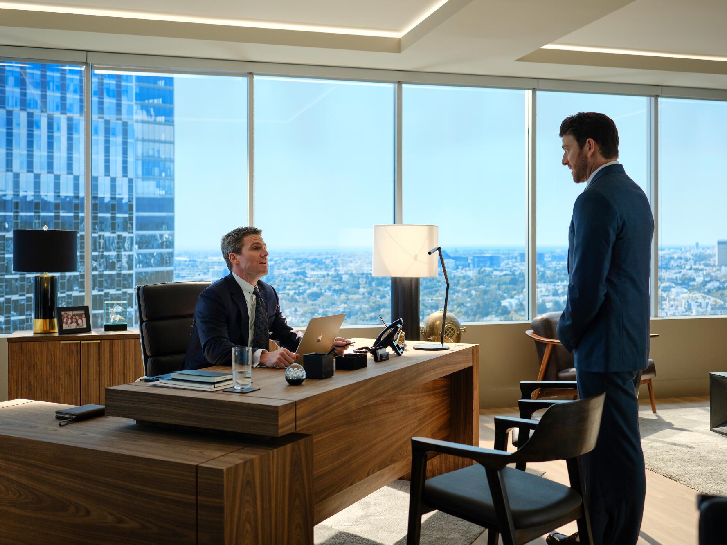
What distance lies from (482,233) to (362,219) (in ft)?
3.76

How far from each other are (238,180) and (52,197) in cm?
145

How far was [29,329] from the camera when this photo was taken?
187 inches

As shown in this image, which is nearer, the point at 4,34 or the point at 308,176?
the point at 4,34

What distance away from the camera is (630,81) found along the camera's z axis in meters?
5.78

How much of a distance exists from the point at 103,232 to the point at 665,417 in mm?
4804

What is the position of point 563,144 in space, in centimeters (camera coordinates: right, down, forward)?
(85, -54, 261)

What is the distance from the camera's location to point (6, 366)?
15.1ft

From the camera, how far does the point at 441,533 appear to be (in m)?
2.94

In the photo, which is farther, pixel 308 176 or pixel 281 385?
pixel 308 176

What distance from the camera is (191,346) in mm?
2990

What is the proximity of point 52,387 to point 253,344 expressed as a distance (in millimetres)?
1827

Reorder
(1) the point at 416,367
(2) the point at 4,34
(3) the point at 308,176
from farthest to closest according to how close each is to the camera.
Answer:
(3) the point at 308,176 → (2) the point at 4,34 → (1) the point at 416,367

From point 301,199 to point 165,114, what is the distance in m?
1.31

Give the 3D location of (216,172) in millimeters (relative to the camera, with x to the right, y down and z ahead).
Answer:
(-1229, -835, 5130)

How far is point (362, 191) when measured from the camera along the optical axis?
17.9ft

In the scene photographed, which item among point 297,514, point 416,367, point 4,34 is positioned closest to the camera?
point 297,514

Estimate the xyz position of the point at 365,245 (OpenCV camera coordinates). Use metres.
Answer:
(0.01, -0.24, 5.49)

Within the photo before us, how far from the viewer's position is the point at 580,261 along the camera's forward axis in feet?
7.74

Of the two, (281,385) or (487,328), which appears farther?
(487,328)

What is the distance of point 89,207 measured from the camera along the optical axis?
4862mm

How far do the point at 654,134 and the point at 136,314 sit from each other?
16.6 feet

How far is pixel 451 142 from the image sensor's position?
564 centimetres
